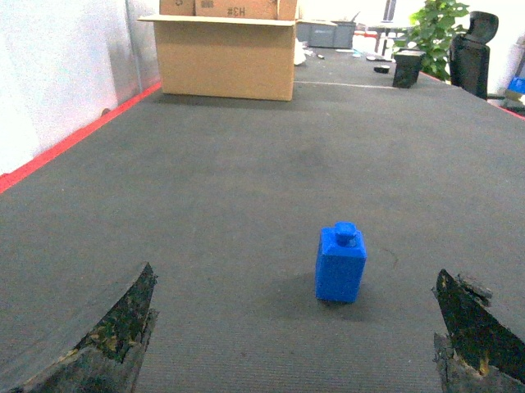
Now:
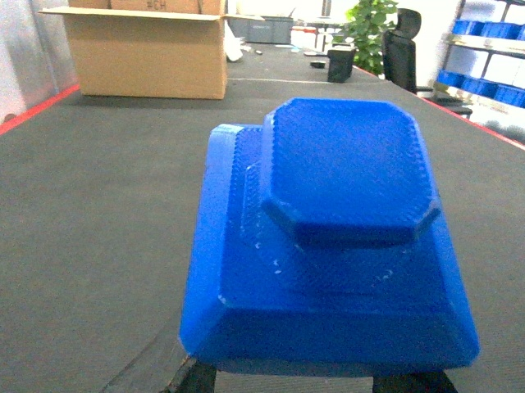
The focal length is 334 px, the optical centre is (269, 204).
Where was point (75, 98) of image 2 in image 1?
[157, 96]
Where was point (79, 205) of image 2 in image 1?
[173, 189]
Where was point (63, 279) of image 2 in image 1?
[168, 249]
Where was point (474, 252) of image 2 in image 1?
out of view
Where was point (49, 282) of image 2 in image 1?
[157, 250]
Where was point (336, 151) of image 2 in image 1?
moved
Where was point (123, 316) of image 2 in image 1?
[221, 284]
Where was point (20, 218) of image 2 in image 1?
[126, 196]
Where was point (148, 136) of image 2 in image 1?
[225, 132]
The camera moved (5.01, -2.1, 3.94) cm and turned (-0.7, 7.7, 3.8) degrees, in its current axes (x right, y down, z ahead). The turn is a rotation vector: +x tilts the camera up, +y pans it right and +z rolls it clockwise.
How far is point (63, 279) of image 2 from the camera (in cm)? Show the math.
Match in image 1: (168, 249)
Lens distortion: small
With the camera's turn undone = (168, 249) rotated by (0.7, -7.7, -3.8) degrees = (120, 256)
Disparity in x = 120 - 63 = 57 px
Pixels from centre = 120 - 269 = -149 px
Depth = (focal length * move right - pixels from centre * move ahead) / disparity = (334 * 5.01 - (-149) * 3.94) / 57 = (1673.34 - (-587.06)) / 57 = 2260.4 / 57 = 39.7 cm
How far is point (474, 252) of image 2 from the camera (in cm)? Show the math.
Match in image 1: out of view, so can't triangulate
Depth by eye ~ 46.6 cm
